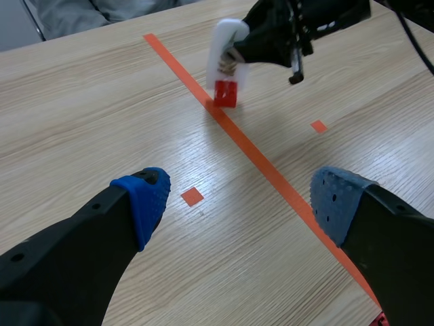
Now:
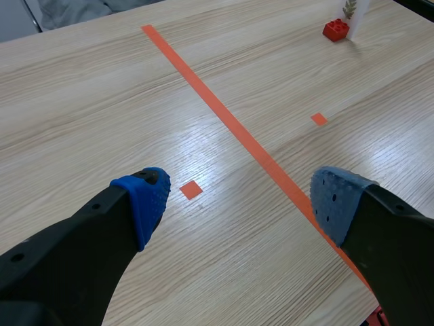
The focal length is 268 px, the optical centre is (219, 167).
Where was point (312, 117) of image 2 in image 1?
[311, 125]
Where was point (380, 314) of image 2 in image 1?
[381, 321]
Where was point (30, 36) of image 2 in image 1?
[34, 44]
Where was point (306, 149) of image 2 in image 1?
[306, 156]
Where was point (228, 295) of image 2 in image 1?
[229, 303]
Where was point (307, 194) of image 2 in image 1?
[307, 201]
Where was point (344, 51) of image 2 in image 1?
[343, 60]
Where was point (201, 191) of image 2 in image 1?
[202, 197]
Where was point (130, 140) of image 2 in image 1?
[131, 147]
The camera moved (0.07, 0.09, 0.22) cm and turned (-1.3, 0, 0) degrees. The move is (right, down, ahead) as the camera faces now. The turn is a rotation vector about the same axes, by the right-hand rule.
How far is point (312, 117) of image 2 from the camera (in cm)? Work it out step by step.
Match in image 1: (311, 125)
Lens distortion: small
Corrected for the turn = (311, 125) rotated by (1.3, 0, 0) degrees = (311, 119)
Disparity in y = 119 - 117 = 2 px, too small to triangulate
Depth ~ 38.2 cm
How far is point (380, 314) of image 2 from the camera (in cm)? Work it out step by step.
Match in image 1: (381, 321)
Lens distortion: small
Corrected for the turn = (381, 321) rotated by (1.3, 0, 0) degrees = (379, 313)
Disparity in x = 379 - 380 = -1 px, too small to triangulate
Depth ~ 25.7 cm
